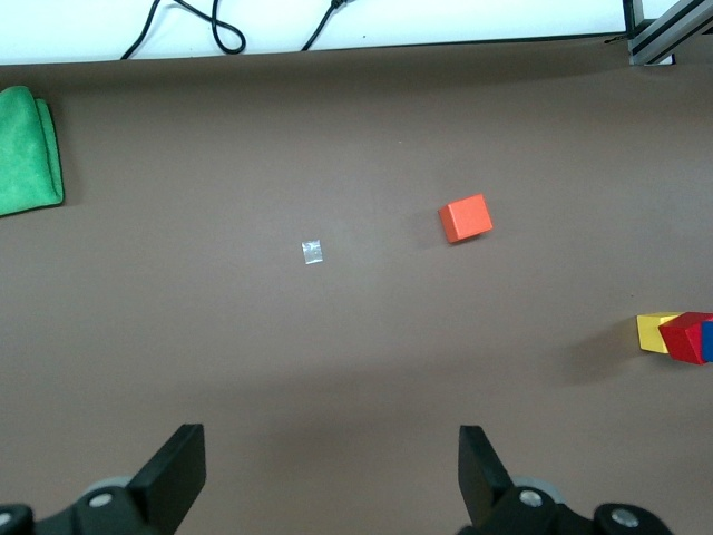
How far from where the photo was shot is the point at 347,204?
60.0cm

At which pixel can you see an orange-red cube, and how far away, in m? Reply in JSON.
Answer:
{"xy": [464, 216], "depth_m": 0.561}

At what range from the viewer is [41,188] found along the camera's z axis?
0.557m

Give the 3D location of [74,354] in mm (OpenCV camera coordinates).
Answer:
(-379, 109, 567)

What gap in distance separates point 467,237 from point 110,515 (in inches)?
22.14

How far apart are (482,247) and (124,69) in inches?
21.79

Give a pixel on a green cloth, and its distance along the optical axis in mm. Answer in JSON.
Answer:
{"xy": [26, 152], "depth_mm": 556}

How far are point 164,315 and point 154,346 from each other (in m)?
0.042

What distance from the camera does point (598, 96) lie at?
0.631m

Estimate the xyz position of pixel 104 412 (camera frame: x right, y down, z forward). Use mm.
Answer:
(-339, 186, 567)

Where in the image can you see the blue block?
(709,340)

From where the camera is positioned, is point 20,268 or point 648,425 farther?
point 648,425

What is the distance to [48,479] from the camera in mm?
559

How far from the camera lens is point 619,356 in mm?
619

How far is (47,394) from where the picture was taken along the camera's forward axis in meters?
0.563

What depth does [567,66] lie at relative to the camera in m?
0.629

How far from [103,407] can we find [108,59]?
472 mm

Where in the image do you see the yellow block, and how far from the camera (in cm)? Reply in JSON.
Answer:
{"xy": [655, 333], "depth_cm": 59.1}

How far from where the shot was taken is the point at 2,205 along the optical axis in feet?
1.818

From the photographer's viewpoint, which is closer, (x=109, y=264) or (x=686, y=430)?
(x=109, y=264)
